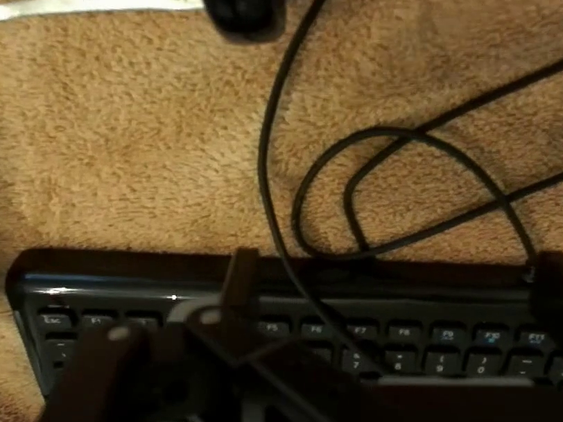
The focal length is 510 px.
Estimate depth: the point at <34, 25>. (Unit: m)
Roughly 0.189 m from the viewpoint.
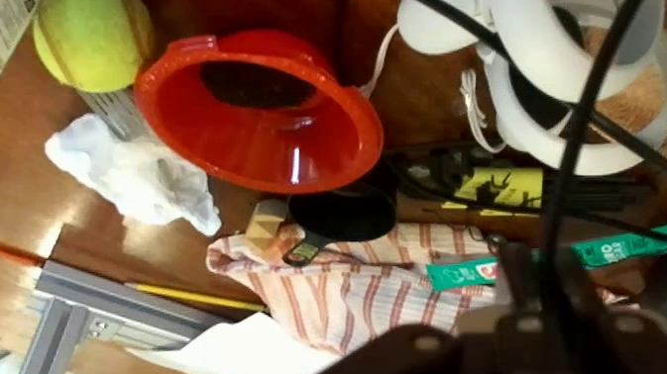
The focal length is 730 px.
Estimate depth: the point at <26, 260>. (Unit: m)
Roughly 0.829 m from the viewpoint.
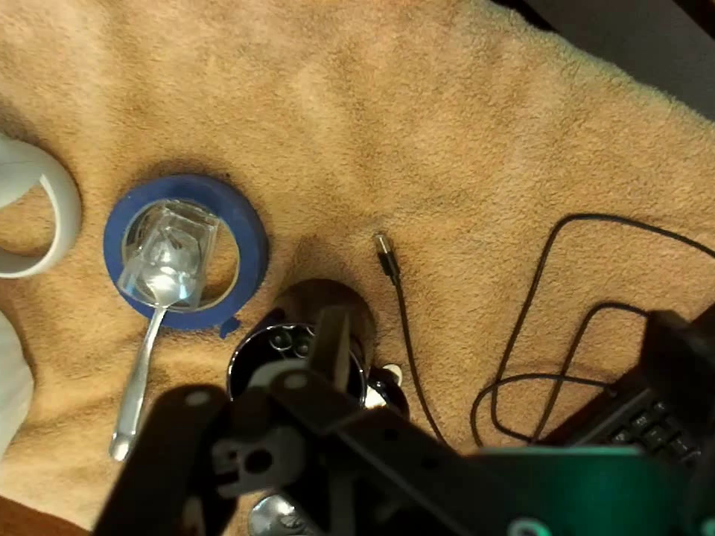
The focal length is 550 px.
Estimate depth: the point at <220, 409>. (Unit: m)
Roughly 0.107 m from the viewpoint.
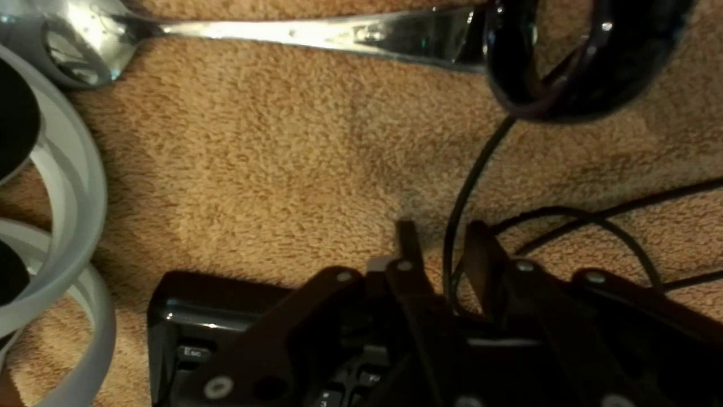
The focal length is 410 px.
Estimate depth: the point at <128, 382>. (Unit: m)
Roughly 0.202 m from the viewpoint.
